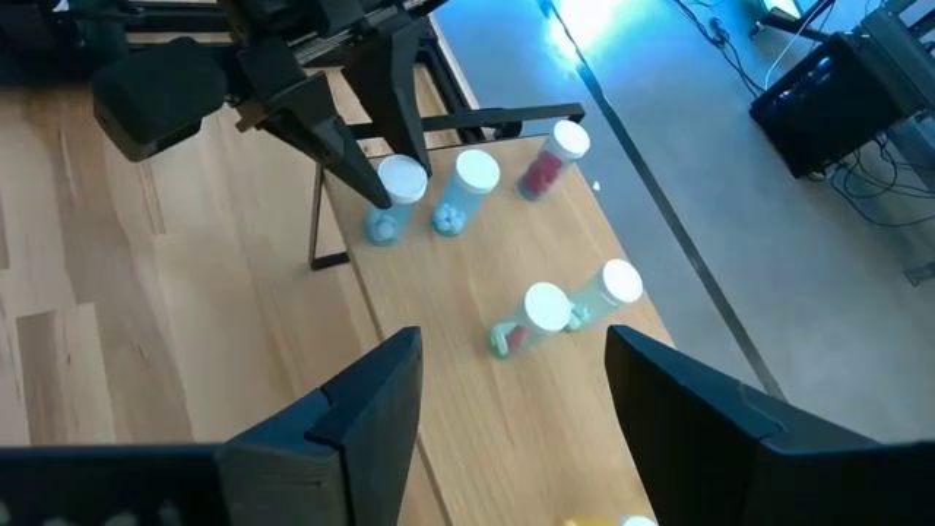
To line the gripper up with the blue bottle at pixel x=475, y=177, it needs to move 1.1 cm to the left.
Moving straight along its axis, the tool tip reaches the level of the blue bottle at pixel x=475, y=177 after 17.0 cm.
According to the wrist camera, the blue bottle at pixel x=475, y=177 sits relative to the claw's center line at 0.8 cm up.
